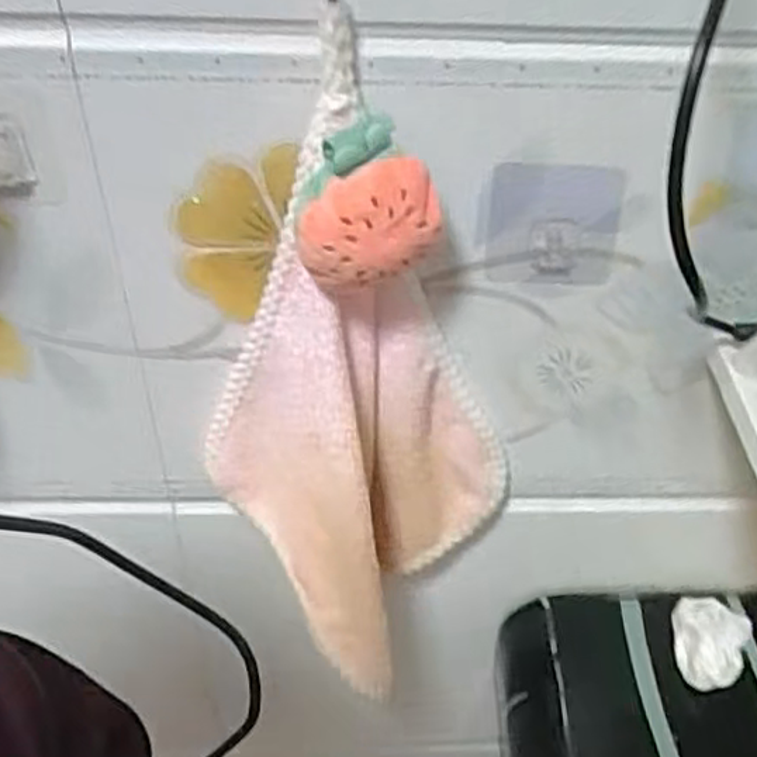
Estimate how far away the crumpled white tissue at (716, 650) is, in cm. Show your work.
Edges: (710, 596), (710, 691)
Physical size ≈ 6.4 cm
Apparent size = 691 - 596 = 95 px
Focal length ≈ 900 px
Distance = focal length * physical size / apparent size = 900 * 6.4 / 95 = 60.6 cm
